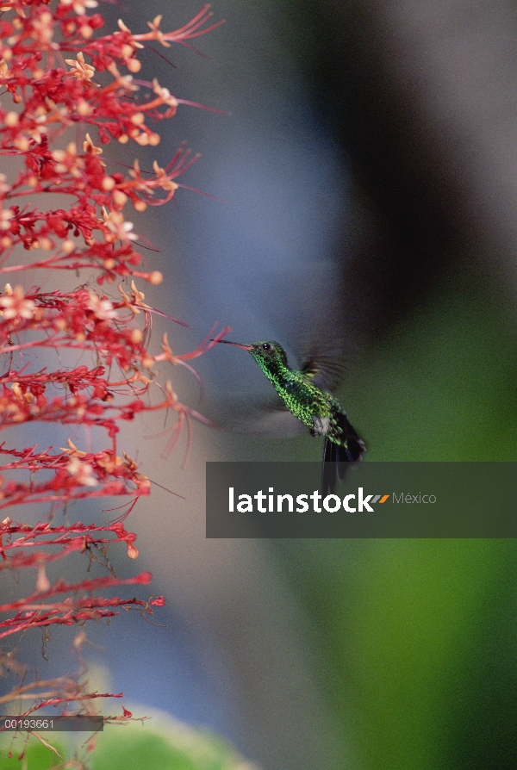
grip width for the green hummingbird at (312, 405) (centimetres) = 2.4
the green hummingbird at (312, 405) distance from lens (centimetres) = 37.1
